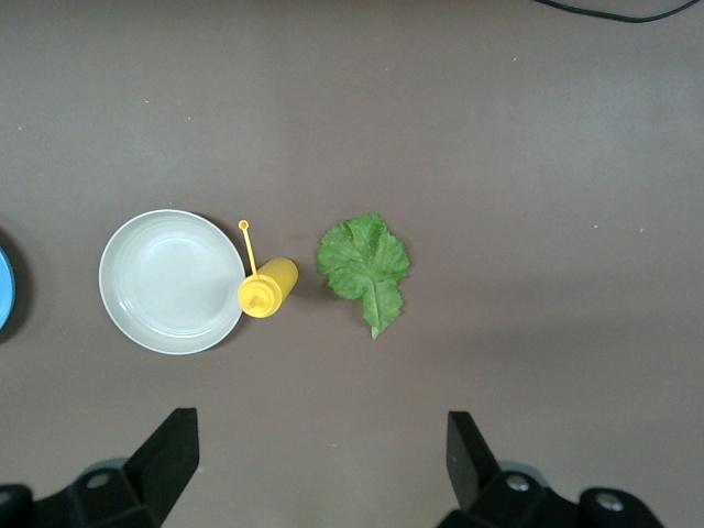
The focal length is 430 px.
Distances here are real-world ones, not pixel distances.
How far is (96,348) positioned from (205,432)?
198 millimetres

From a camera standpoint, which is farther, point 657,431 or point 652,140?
point 657,431

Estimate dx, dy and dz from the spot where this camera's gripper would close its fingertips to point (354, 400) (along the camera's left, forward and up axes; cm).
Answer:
(-1.1, 45.4, -13.7)

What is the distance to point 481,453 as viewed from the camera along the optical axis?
0.118 meters

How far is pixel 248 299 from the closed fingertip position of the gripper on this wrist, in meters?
0.294

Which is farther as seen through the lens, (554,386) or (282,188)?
(554,386)

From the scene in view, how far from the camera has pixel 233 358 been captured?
607 millimetres

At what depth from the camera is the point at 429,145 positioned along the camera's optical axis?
561mm

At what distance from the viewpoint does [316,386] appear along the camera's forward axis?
614 millimetres

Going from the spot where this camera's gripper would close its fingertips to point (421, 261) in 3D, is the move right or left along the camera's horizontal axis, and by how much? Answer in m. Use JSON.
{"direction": "right", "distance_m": 0.103}

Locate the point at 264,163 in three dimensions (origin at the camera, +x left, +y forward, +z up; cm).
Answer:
(12.0, 56.4, 13.6)

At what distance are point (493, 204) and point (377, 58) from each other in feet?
0.796

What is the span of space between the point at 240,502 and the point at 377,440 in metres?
0.233

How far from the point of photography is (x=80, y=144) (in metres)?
0.560

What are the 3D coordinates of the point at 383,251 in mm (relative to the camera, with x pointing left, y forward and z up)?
(-38, 565, 19)

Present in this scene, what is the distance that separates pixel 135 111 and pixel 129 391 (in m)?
0.392

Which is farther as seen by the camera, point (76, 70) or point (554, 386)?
point (554, 386)

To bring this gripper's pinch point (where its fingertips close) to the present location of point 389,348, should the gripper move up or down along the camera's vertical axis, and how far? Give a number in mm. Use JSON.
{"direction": "down", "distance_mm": 57}

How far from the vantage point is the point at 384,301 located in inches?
22.71

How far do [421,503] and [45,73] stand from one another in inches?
31.41

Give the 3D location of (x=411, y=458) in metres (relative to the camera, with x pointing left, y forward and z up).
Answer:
(-0.085, 0.633, -0.287)

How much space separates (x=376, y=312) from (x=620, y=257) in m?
0.347

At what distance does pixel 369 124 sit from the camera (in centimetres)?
55.6

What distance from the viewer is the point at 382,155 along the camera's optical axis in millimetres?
563

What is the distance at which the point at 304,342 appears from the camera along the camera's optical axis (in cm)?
60.4
